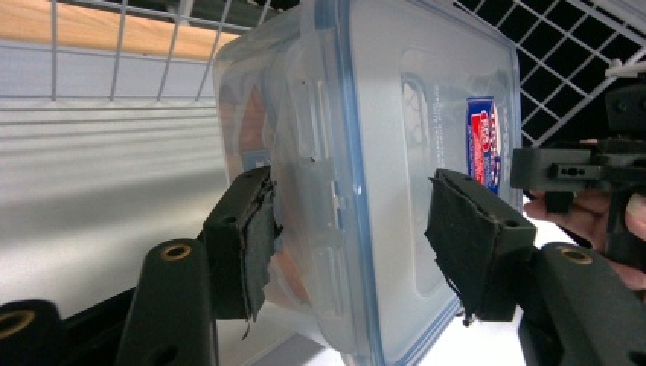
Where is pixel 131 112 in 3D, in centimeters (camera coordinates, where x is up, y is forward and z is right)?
(4.1, 18.8, -10.9)

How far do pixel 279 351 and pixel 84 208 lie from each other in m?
0.105

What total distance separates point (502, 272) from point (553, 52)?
0.936ft

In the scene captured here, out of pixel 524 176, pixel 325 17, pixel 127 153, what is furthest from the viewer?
pixel 524 176

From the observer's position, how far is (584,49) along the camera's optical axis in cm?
26.2

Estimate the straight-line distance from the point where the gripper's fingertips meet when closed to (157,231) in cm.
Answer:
9.1

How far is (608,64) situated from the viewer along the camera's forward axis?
0.256 metres

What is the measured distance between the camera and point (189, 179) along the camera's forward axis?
0.574ft

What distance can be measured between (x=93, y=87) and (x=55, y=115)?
3.3cm

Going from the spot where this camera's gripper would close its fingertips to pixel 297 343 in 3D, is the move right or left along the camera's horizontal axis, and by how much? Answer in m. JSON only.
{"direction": "left", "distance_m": 0.022}

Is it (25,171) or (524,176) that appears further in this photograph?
(524,176)

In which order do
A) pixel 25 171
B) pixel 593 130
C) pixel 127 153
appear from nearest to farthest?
pixel 25 171 → pixel 127 153 → pixel 593 130

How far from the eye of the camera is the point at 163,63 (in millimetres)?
238

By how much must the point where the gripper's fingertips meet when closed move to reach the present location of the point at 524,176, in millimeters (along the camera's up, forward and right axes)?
(12, 76, 107)

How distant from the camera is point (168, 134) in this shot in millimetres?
189

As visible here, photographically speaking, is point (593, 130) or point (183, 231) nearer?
point (183, 231)

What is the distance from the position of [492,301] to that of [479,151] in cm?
11.2

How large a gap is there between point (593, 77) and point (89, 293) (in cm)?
35.6

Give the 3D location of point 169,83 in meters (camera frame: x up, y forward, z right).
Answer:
(0.068, 0.224, -0.104)

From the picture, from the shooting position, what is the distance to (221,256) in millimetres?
73

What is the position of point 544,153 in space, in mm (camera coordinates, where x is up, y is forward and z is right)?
(17, 185, 125)

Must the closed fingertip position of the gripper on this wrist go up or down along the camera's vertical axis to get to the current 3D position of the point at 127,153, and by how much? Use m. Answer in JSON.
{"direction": "up", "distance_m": 0.023}

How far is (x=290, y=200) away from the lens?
9.6cm

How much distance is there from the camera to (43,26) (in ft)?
0.656

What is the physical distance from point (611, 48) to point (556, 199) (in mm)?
133

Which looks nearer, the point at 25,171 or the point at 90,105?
the point at 25,171

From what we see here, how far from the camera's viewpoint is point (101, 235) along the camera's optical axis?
0.438 feet
